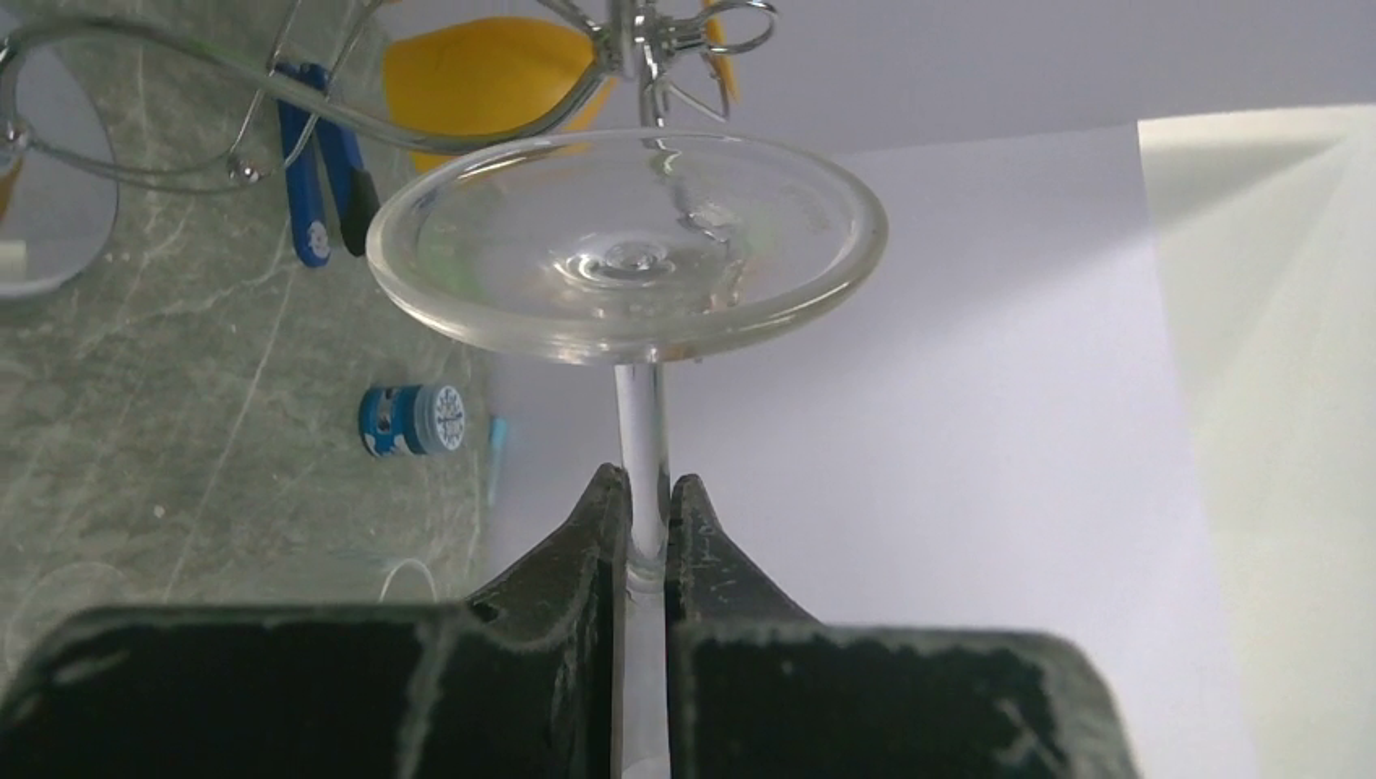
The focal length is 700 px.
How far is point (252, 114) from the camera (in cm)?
49.9
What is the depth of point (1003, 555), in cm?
84.5
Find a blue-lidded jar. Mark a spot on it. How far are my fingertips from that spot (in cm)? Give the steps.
Where the fingertips would meet: at (657, 476), depth ~ 14.9 cm
Blue-lidded jar: at (412, 421), depth ~ 60.1 cm
Forward = object depth - fingertip depth = 60.1 - 14.9 = 45.2 cm
Right of the fingertips ~ -22.9 cm
Down from the fingertips ~ 0.6 cm
Total distance = sqrt(forward**2 + right**2 + down**2) = sqrt(45.2**2 + (-22.9)**2 + 0.6**2) = 50.7 cm
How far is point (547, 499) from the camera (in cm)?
92.3
